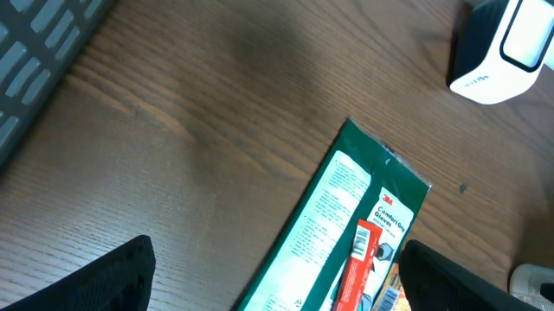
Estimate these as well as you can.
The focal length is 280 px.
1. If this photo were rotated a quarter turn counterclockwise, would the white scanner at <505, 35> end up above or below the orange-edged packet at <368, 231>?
above
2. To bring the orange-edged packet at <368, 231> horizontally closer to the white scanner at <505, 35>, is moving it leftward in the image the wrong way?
yes
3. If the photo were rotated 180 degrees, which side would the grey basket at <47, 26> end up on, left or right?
right
